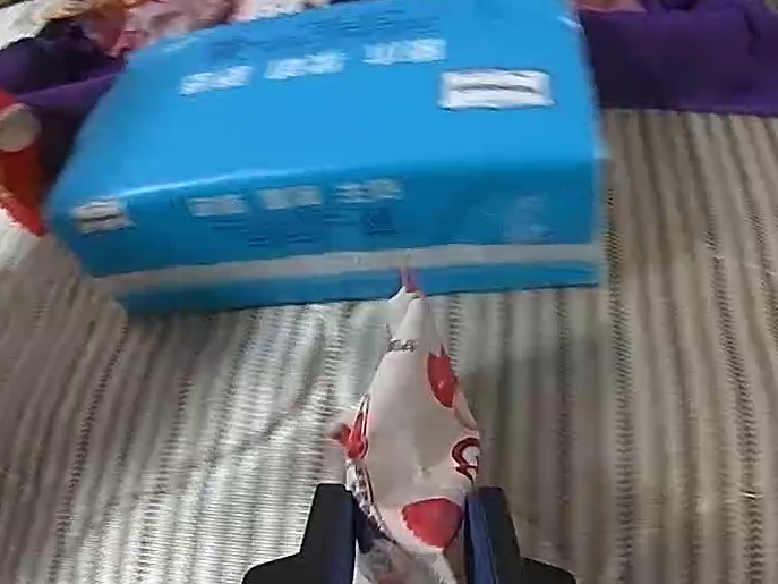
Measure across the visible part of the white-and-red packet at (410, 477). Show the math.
Actual size ≈ 2.4 cm
Endpoints: (348, 486), (477, 468)
Size in the image = √((477 − 348)² + (486 − 468)²) = 130 px
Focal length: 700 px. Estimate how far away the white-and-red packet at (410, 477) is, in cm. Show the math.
Depth = focal length × actual size / size in the image = 700 × 2.4 / 130 = 12.9 cm
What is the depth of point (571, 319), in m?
0.195
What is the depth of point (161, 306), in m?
0.218
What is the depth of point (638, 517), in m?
0.160
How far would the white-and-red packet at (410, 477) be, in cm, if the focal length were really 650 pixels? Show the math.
Depth = focal length × actual size / size in the image = 650 × 2.4 / 130 = 12.0 cm
